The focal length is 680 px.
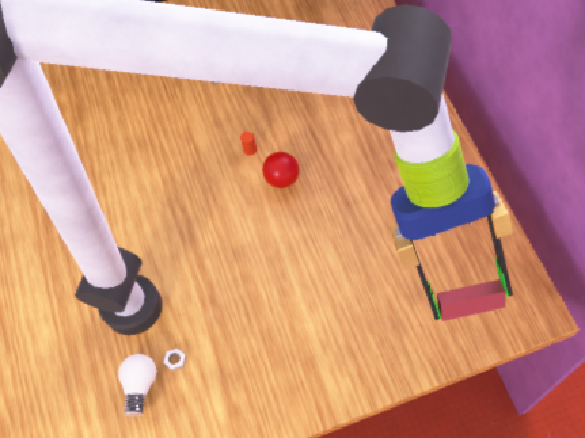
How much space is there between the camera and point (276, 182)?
3.349 ft

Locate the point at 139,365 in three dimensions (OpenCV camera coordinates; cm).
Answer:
(-19.7, 19.1, 89.5)

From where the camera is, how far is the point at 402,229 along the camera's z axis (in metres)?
0.58

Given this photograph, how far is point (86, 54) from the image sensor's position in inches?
17.83

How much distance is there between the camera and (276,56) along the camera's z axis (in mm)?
462

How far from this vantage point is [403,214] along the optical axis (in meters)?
0.56

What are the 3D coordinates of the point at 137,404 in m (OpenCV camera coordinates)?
(-0.198, 0.240, 0.887)

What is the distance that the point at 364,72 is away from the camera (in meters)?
0.47

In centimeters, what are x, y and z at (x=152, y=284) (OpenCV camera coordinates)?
(-19.3, 9.1, 96.4)

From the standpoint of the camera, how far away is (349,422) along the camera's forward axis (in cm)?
89.5

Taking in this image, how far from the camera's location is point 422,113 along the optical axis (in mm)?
482

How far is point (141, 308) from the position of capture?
0.94 m
